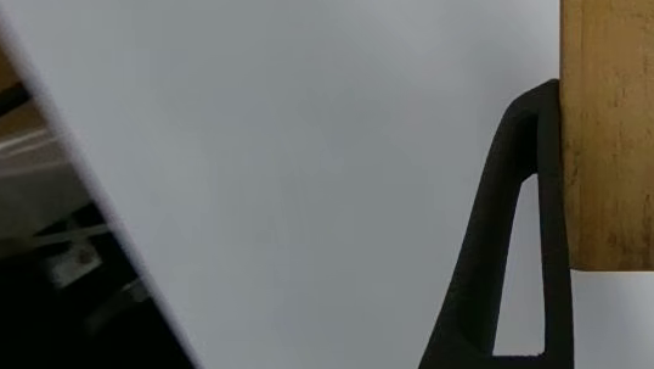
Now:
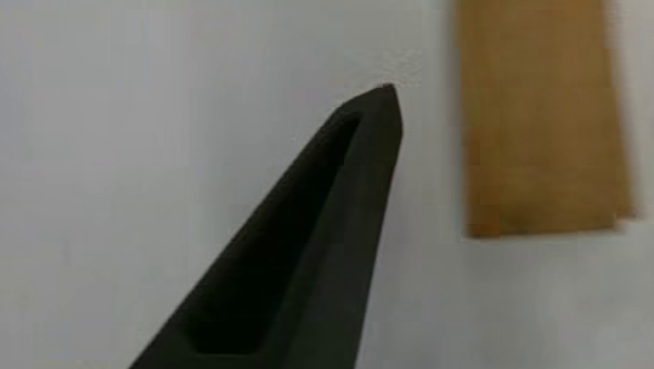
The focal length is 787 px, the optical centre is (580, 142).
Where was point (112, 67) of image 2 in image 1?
out of view
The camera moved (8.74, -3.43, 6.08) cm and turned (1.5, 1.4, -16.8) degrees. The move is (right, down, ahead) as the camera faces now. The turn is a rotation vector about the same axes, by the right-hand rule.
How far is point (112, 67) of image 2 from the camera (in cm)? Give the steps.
Match in image 1: out of view, so can't triangulate
Estimated depth ≈ 19.6 cm
